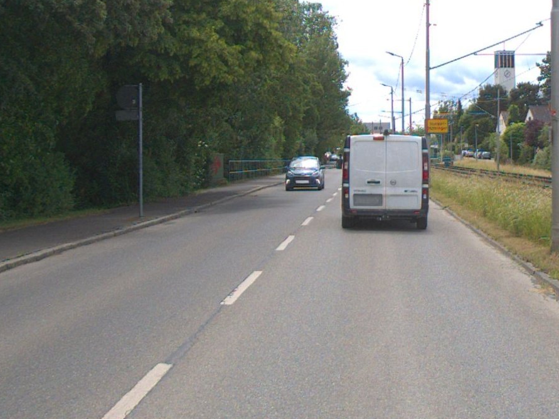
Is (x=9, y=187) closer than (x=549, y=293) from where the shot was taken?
No

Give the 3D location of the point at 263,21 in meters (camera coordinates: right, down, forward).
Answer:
(-0.53, -5.89, 33.41)

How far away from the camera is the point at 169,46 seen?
29838 mm

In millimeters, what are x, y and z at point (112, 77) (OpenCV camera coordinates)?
(-5063, -3872, 31627)

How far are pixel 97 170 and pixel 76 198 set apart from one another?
6557 mm

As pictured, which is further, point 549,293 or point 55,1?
point 55,1

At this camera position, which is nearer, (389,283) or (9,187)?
(389,283)

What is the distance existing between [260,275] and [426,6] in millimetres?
34623

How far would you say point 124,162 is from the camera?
35.3 metres

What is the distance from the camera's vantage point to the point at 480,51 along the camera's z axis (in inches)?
1795

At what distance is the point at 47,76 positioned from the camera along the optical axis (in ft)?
84.1

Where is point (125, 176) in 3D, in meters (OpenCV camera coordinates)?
(-5.39, -1.12, 36.53)

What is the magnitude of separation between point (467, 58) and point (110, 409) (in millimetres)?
41220

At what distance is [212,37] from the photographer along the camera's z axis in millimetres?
30615

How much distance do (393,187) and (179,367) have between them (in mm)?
13117

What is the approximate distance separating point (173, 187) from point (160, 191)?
265 cm

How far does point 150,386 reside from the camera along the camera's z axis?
7.13m

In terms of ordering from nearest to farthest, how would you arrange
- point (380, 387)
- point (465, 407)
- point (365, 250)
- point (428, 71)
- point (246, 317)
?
point (465, 407) → point (380, 387) → point (246, 317) → point (365, 250) → point (428, 71)

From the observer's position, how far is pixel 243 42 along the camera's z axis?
3340cm

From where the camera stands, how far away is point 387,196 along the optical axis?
20364 mm

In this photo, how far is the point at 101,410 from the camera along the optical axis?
650 centimetres

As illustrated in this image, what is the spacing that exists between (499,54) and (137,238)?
94.2 ft

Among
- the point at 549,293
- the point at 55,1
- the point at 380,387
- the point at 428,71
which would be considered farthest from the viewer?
the point at 428,71
